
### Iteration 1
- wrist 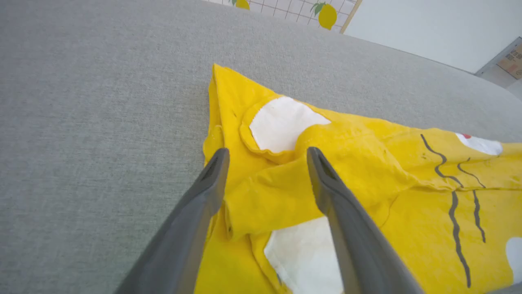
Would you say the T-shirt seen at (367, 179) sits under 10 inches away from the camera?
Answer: yes

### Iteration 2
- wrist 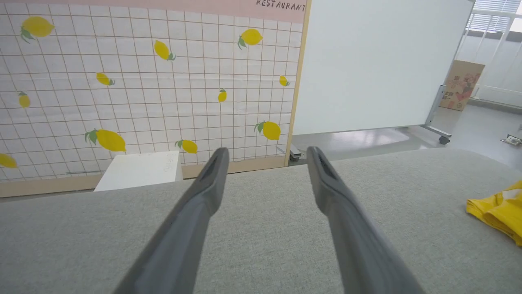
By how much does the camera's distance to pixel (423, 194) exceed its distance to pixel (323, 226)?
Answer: about 2.6 inches
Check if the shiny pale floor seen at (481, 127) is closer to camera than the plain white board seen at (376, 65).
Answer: no
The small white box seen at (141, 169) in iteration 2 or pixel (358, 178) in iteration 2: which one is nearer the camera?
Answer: pixel (358, 178) in iteration 2
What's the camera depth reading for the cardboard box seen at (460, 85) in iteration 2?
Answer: about 81.2 inches
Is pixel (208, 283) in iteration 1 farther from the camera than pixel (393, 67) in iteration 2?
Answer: no
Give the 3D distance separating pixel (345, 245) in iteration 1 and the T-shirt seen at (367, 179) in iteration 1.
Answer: about 3.6 inches
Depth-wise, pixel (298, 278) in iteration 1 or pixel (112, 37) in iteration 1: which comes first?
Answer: pixel (298, 278) in iteration 1
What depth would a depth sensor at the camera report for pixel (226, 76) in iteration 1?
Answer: about 6.4 inches
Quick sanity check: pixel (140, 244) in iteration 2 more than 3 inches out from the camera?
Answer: yes
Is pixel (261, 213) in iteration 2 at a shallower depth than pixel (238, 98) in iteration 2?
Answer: yes
